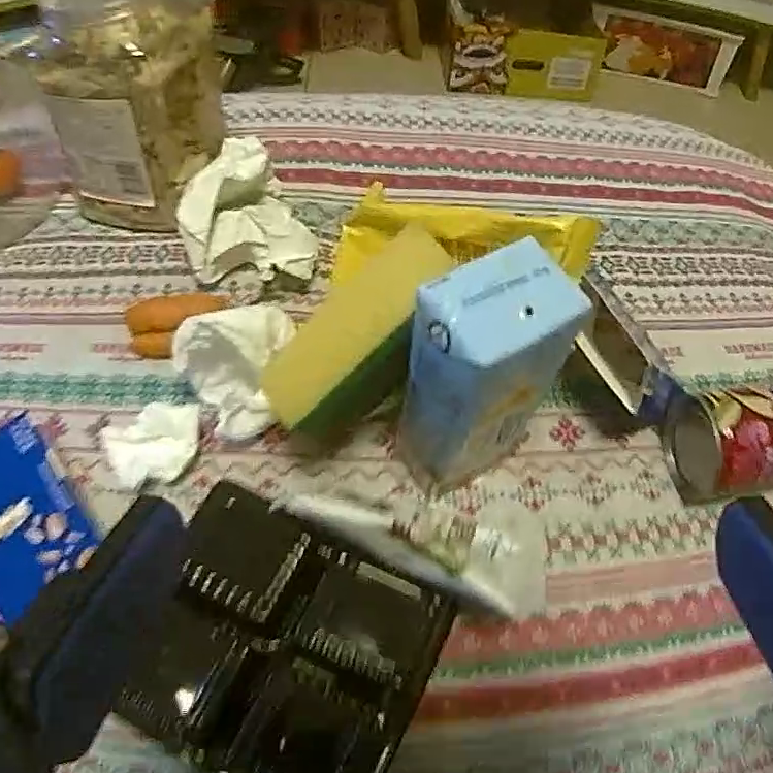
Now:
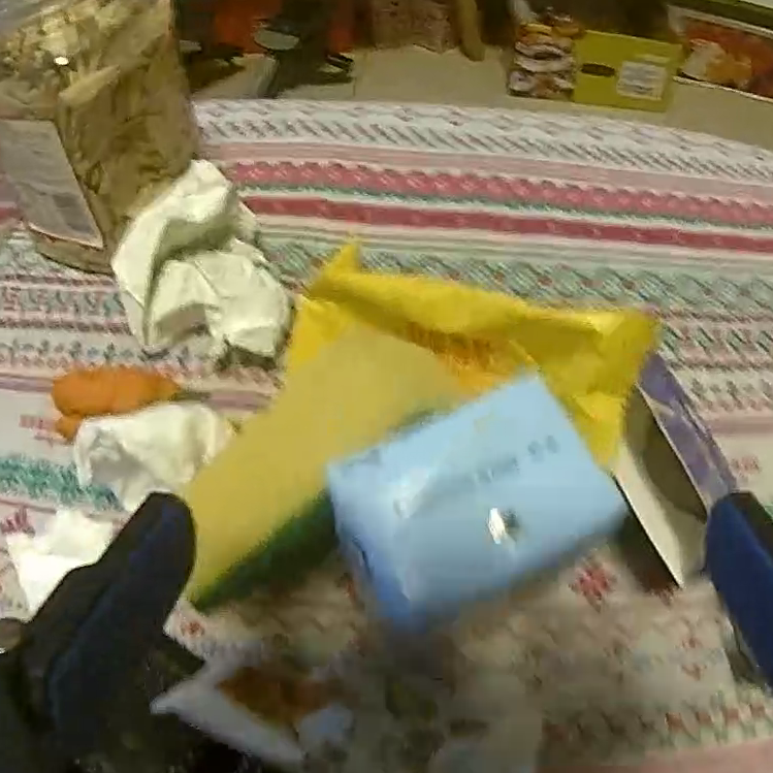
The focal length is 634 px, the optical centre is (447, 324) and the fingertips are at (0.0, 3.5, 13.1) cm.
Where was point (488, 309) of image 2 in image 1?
[482, 220]
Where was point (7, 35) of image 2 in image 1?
[77, 32]
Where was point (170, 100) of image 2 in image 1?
[209, 88]
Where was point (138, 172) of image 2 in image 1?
[182, 146]
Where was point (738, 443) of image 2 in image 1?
[664, 336]
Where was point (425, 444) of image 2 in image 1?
[473, 269]
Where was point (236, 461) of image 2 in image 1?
[312, 330]
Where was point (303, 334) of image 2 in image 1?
[345, 251]
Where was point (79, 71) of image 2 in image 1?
[149, 61]
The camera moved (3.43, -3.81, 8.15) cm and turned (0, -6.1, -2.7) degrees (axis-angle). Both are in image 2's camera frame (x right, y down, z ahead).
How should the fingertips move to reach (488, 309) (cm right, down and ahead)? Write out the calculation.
Match in image 1: (482, 220)
Lens distortion: small
Without the rotation = (482, 220) rotated by (0, 6.1, 2.7) degrees = (555, 222)
Shift in y = 222 − 309 = -87 px
Pixels from centre = 222 − 324 = -102 px
Depth = (focal length × move down − pixels from centre × move ahead) / shift = (634 × (-3.81) − (-102) × 8.15) / (-87) = (-2415.54 − (-831.3)) / (-87) = -1584.24 / (-87) = 18.2 cm
Right of the camera = (x − centre x) × depth / focal length = (488 − 447) × 18.2 / 634 = 1.2 cm
Down from the camera = (y − centre y) × depth / focal length = (309 − 324) × 18.2 / 634 = -0.4 cm
Offset = (right, down, depth) − fingertips = (1.2, -0.4, 18.2) − (0.0, 3.5, 13.1) = (1.2, -3.9, 5.1) cm
Would the fingertips close on that exact spot? no
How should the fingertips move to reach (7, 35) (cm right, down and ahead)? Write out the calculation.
Match in image 1: (77, 32)
Lens distortion: too large to triangulate
Depth ≈ 19.7 cm
Right of the camera ≈ -18.3 cm
Down from the camera ≈ -12.1 cm
Offset = (right, down, depth) − fingertips = (-18.3, -12.1, 19.7) − (0.0, 3.5, 13.1) = (-18.3, -15.6, 6.6) cm
Would the fingertips close on that exact spot? no
